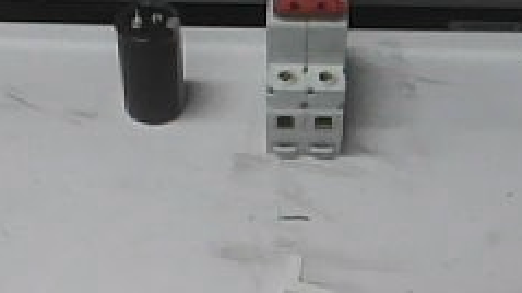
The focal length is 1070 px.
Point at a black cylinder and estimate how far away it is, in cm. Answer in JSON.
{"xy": [149, 27], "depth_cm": 48.5}
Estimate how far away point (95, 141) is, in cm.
51.3
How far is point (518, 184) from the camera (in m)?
0.49
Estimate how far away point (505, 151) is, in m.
0.51
